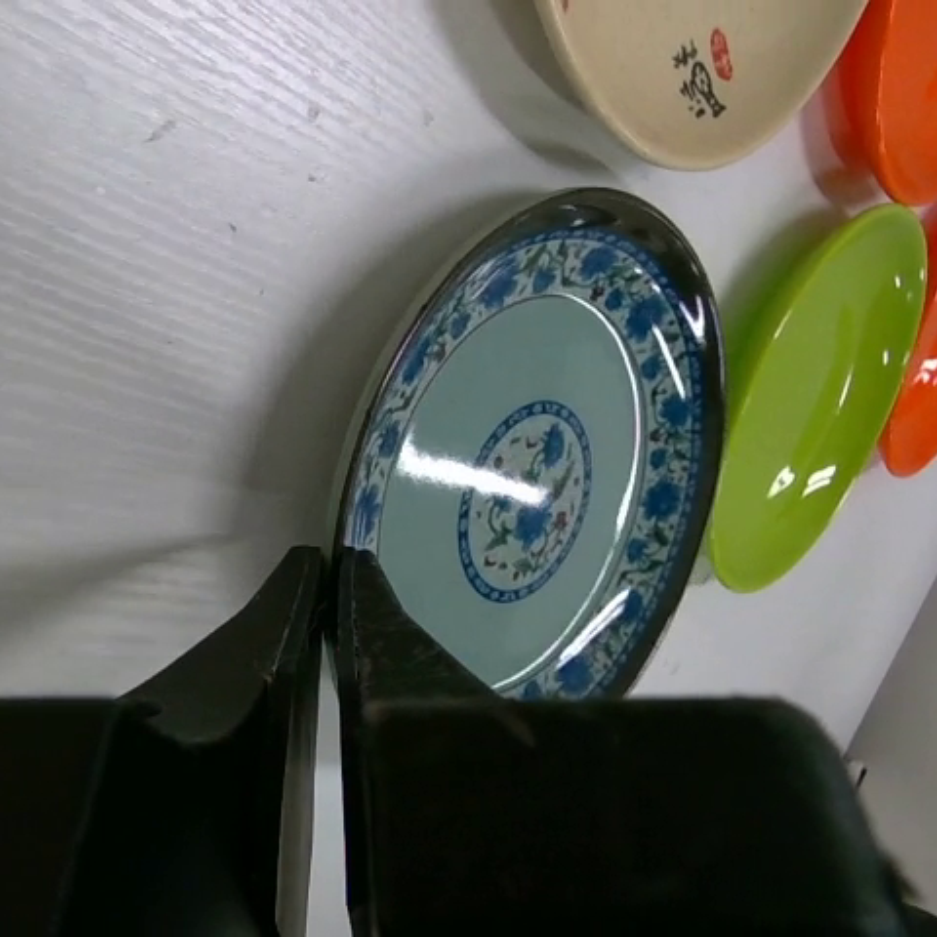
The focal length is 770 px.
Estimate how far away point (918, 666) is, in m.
0.690
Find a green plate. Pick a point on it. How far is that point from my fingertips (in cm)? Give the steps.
Where the fingertips would meet: pixel (330, 563), depth ≈ 14.9 cm
Green plate: pixel (816, 369), depth ≈ 30.2 cm
Ahead = object depth - fingertip depth = 30.2 - 14.9 = 15.3 cm
Right of the fingertips ≈ 18.8 cm
Down from the fingertips ≈ -6.0 cm
Straight-line distance = √(ahead² + right² + down²) = √(15.3² + 18.8² + (-6.0)²) = 25.0 cm
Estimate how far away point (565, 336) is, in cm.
18.5
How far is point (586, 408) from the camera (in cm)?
20.1
